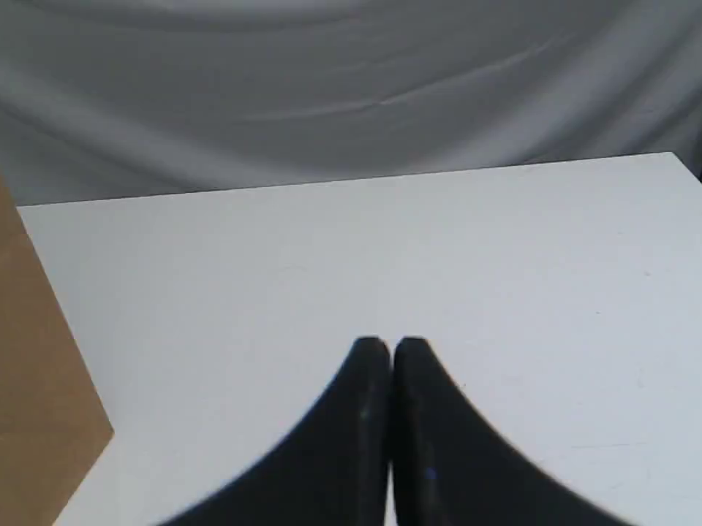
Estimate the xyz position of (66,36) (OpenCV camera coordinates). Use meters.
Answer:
(-0.426, -0.341, 1.014)

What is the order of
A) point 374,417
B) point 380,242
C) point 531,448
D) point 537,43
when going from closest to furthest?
point 374,417 < point 531,448 < point 380,242 < point 537,43

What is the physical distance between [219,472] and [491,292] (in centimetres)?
21.7

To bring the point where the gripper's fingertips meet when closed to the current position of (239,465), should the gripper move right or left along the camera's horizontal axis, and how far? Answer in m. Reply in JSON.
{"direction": "left", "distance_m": 0.066}

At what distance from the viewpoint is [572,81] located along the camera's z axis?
1104mm

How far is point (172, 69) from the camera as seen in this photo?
1.048 meters

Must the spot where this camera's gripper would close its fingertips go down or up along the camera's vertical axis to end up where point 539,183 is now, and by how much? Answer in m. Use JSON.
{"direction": "up", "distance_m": 0.097}

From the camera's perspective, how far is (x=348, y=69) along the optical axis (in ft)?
3.475

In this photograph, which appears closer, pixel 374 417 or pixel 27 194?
pixel 374 417

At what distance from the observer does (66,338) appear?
36.5cm

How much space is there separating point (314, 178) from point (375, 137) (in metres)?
0.136

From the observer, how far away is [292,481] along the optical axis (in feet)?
0.233

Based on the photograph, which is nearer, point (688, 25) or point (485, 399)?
point (485, 399)

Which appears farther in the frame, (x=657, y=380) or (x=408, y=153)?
(x=408, y=153)

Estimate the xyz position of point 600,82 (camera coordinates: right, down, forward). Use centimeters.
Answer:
(42.9, -31.1, 111.0)

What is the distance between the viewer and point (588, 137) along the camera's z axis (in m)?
1.174

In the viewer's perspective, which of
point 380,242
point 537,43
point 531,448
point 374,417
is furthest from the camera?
point 537,43

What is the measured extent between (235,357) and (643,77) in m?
0.960

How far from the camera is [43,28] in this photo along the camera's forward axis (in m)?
1.007

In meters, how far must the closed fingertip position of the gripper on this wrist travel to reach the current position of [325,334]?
0.335

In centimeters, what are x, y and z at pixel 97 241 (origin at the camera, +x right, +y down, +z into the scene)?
(-22.9, -2.0, 62.3)

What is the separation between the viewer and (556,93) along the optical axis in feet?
3.665

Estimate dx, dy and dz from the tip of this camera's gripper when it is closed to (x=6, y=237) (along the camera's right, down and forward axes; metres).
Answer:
(-0.169, -0.035, 0.204)

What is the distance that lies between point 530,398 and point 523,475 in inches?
12.71

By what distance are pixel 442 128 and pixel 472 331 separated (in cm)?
76.4

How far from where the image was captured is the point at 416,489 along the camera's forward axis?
0.071 meters

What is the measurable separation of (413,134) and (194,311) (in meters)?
0.729
